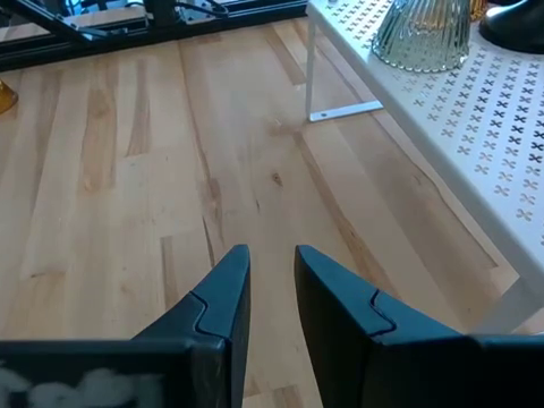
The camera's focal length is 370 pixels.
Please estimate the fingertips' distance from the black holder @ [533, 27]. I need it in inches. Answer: 11.5
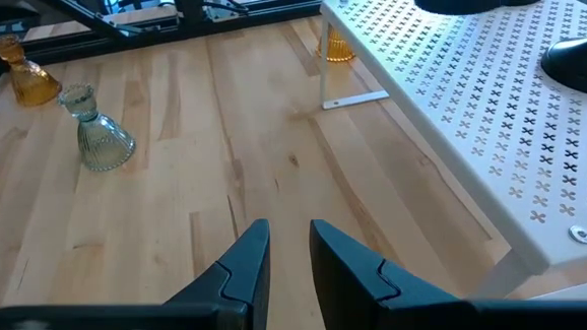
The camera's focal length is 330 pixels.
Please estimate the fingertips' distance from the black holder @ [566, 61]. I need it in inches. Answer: 10.2
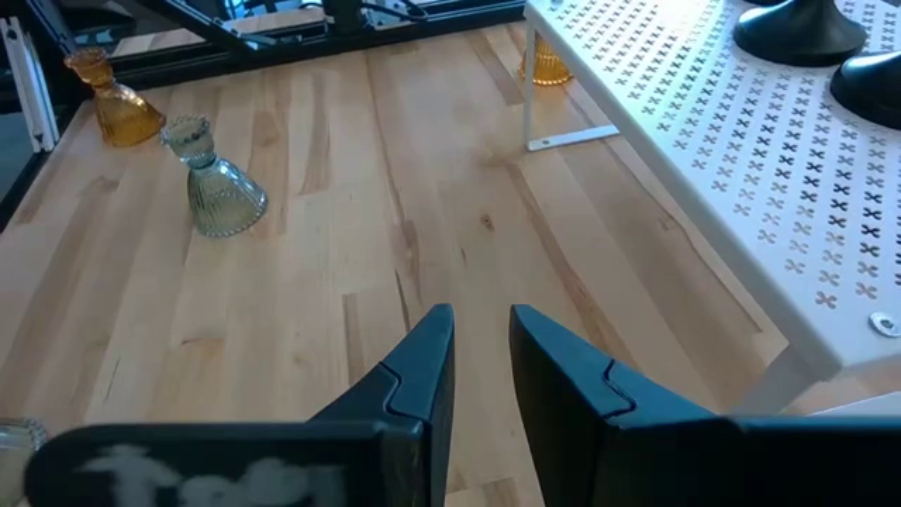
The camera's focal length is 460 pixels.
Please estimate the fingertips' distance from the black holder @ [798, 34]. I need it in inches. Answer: 11.4
